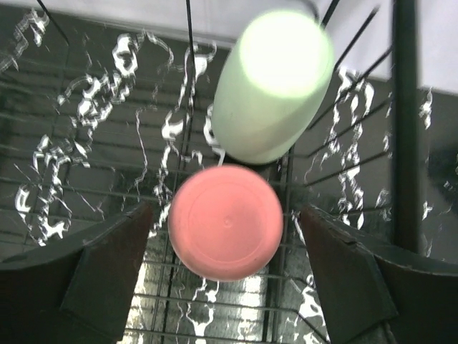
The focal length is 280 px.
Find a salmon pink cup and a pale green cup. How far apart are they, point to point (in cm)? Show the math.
Salmon pink cup: pixel (225, 222), depth ≈ 12.8 cm
Pale green cup: pixel (272, 86), depth ≈ 14.4 cm
Difference across the image ≈ 7.1 cm
Depth difference = 14.4 − 12.8 = 1.6 cm
Straight-line distance = √(difference across the image² + depth difference²) = √(7.1² + 1.6²) = 7.3 cm
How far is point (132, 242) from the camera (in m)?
0.122
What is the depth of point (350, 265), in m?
0.093
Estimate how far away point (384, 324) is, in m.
0.073
